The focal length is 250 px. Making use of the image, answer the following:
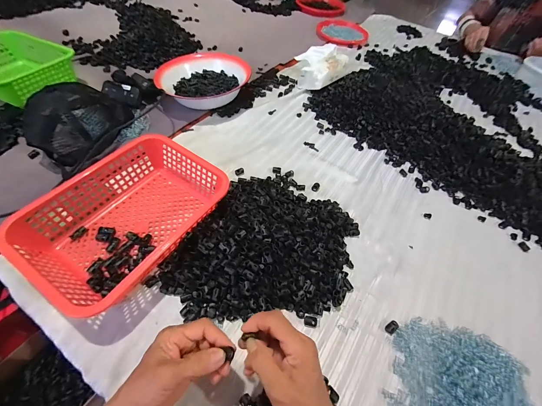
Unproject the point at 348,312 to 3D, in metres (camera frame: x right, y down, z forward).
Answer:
(0.127, 0.179, 0.411)

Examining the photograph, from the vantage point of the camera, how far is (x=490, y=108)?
2.675ft

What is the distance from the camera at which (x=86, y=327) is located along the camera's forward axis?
0.369 metres

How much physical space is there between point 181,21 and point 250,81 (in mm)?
552

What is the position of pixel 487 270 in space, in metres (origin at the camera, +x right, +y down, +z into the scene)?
(0.421, 0.132, 0.490)

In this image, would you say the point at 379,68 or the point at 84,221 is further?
the point at 379,68

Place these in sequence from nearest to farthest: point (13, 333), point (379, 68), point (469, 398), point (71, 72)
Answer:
point (469, 398)
point (13, 333)
point (71, 72)
point (379, 68)

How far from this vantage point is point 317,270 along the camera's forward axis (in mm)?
420

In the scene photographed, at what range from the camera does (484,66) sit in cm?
100.3

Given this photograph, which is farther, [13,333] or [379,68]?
[379,68]

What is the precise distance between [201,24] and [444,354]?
1.292 metres

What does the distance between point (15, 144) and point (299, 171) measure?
0.627 meters

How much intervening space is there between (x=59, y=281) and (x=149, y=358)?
0.202 meters

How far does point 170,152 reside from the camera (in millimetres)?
506

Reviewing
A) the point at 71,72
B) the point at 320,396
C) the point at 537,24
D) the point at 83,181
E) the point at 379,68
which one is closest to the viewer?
the point at 320,396

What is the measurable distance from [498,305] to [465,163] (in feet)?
1.034

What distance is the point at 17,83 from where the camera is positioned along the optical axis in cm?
57.5

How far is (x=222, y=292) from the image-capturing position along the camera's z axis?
15.65 inches

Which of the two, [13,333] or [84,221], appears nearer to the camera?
[84,221]

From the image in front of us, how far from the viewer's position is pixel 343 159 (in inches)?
24.69

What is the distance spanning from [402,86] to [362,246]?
530 mm

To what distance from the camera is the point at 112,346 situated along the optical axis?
0.360 metres

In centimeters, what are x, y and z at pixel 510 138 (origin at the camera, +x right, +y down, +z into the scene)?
(69.4, -18.9, 73.2)
